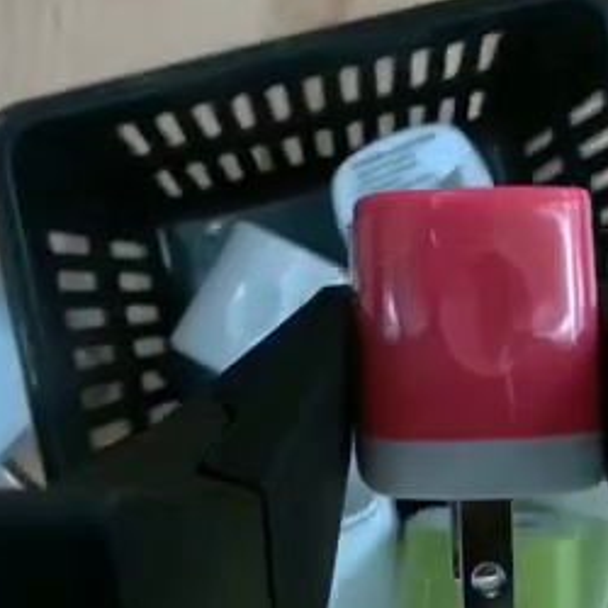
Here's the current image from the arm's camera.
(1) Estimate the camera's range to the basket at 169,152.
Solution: 15.3 cm
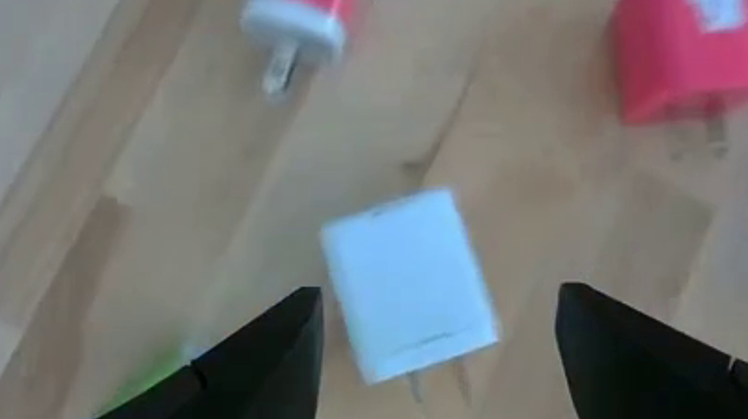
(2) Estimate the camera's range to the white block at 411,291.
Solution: 16.0 cm
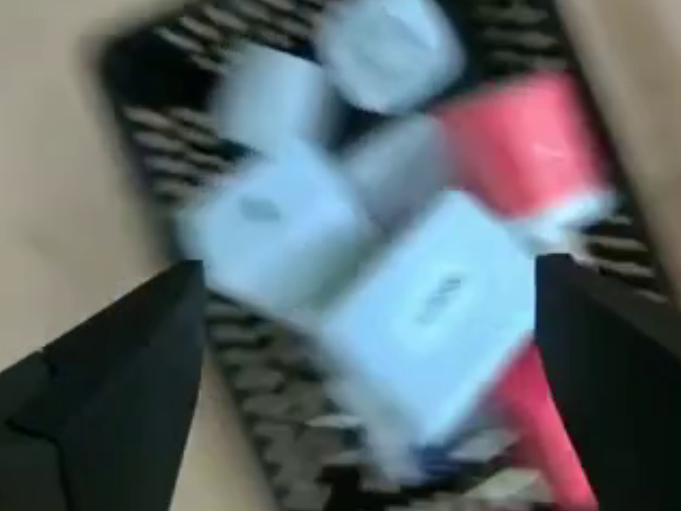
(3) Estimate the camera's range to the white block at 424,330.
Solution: 16.0 cm
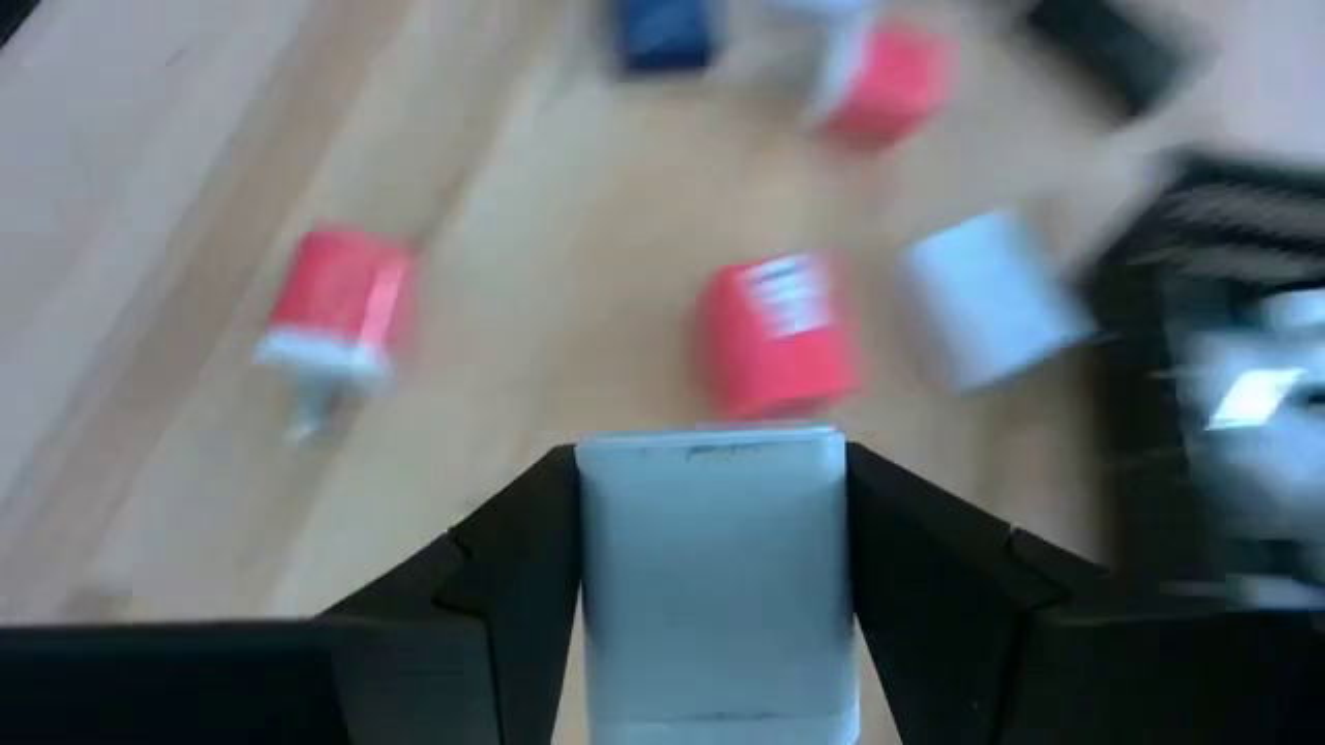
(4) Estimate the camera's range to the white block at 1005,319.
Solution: 19.7 cm
